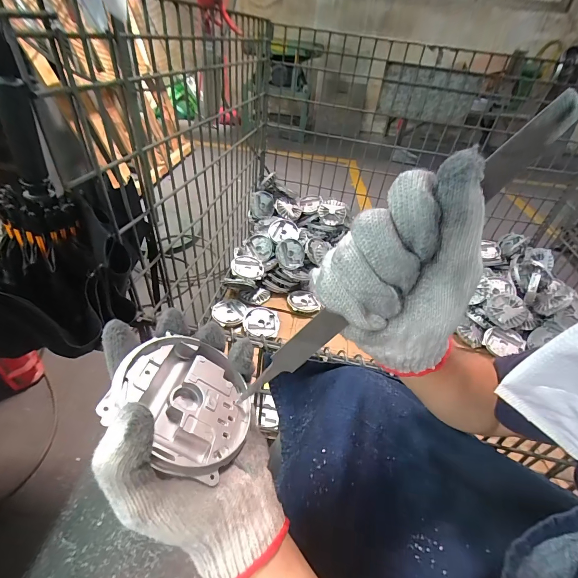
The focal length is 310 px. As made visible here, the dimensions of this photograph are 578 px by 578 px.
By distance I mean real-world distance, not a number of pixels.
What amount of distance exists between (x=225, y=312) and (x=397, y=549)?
2.497 ft

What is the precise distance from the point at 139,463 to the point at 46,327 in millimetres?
274

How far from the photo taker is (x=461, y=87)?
3.255 ft

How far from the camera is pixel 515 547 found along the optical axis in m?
0.23

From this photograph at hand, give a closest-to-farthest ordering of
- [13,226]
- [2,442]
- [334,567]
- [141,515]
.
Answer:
[141,515]
[334,567]
[13,226]
[2,442]

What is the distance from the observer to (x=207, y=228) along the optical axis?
0.87 m

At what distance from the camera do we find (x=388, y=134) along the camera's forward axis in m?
1.16

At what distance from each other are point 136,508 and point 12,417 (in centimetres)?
94.7

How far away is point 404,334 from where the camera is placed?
0.21 metres

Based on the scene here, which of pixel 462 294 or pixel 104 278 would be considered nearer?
pixel 462 294

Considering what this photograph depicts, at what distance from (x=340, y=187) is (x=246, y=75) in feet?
1.71

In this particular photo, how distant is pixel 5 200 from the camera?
1.224ft

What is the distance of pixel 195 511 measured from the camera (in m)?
0.20

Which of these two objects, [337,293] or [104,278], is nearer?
[337,293]

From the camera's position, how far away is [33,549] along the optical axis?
24.94 inches

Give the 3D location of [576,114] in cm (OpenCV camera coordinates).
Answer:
(16.6, -10.0, 18.1)

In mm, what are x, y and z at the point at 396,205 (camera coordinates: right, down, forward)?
(64, -50, 187)

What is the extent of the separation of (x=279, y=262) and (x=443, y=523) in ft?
2.79

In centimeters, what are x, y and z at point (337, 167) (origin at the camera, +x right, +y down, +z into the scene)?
(19.3, -48.4, 125.2)

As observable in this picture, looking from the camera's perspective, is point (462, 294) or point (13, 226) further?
point (13, 226)

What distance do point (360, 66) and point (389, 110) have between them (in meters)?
0.18

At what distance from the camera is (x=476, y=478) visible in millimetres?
379

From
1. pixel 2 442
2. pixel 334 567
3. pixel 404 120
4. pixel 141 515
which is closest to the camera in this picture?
pixel 141 515
